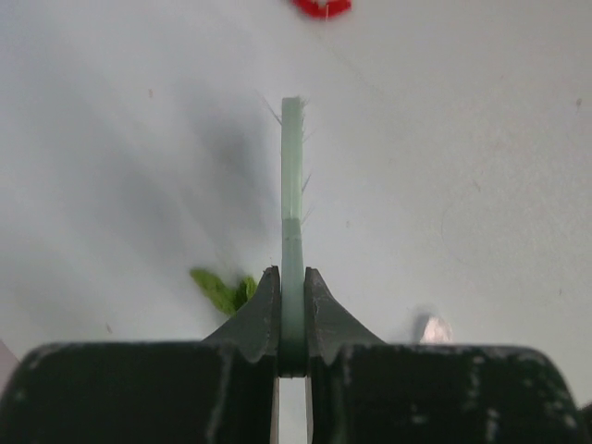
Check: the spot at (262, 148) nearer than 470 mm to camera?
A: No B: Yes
B
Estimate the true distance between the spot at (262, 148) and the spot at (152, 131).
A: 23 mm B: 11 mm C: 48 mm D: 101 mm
D
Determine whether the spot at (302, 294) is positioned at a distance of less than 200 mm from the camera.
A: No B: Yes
B
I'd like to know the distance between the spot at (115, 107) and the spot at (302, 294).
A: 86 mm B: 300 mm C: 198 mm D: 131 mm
B
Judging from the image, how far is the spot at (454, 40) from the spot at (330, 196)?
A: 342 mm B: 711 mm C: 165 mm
C
